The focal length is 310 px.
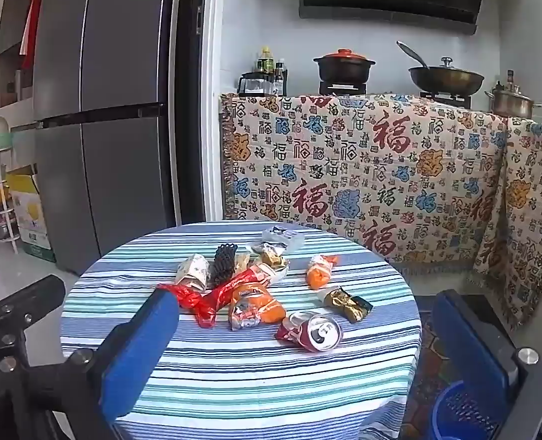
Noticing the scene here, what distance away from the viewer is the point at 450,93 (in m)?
0.954

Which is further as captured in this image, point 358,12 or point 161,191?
point 358,12

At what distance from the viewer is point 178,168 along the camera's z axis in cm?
91.8

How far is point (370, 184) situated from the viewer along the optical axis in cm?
94.1

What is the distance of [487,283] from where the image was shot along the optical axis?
0.904 m

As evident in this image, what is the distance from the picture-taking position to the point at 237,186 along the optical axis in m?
1.006

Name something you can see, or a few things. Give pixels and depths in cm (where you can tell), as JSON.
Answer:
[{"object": "red-and-silver can", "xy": [313, 332], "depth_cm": 40.8}, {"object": "orange wrapper", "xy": [320, 271], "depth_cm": 58.8}, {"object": "blue basket", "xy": [453, 436]}, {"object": "gold wrapper", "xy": [349, 303], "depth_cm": 49.2}]

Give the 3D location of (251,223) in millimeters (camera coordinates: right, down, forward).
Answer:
(-52, 9, 835)

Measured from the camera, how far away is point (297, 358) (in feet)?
1.296

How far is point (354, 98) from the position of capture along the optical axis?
0.858 meters

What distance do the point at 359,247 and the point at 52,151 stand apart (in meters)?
0.983

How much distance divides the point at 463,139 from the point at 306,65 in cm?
86.5

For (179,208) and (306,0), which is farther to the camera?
(306,0)

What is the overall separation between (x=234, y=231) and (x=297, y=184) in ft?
0.983

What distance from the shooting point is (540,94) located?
0.790m

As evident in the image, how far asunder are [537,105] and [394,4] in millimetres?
832

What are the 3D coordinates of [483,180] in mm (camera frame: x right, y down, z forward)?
(705, -123, 844)

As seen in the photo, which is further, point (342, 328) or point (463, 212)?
point (463, 212)
